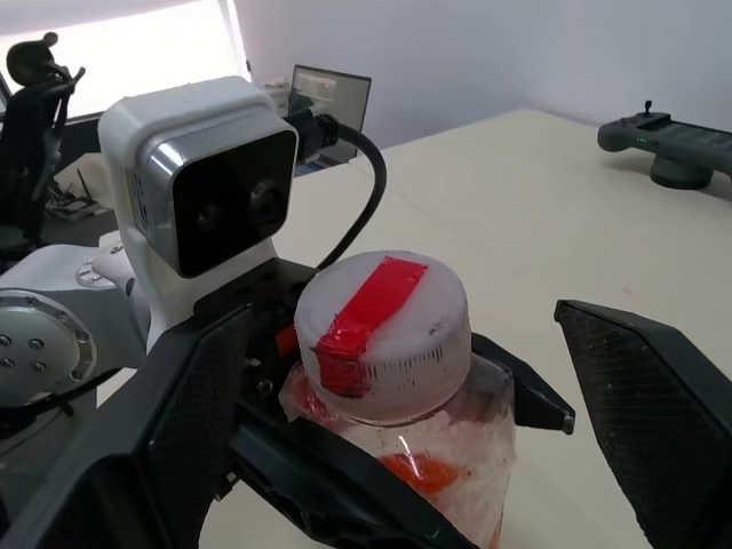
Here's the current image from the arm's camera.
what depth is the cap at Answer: 3.7 inches
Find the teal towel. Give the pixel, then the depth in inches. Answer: teal towel not visible
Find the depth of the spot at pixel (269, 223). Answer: 5.4 inches
